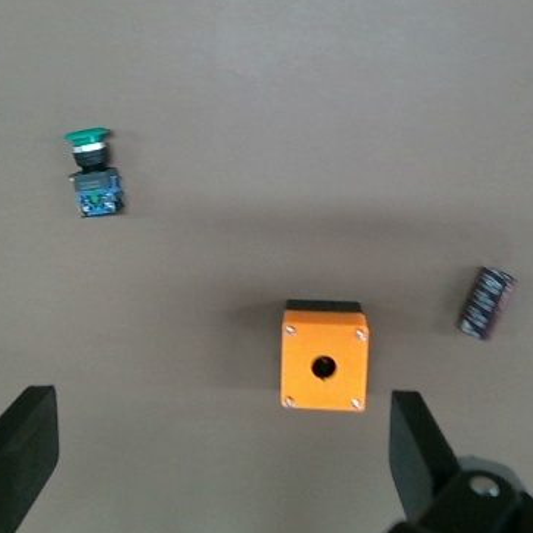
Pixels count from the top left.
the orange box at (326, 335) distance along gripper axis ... 12.3 in
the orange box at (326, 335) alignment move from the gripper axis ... 2.6 in right; 3.8 in down
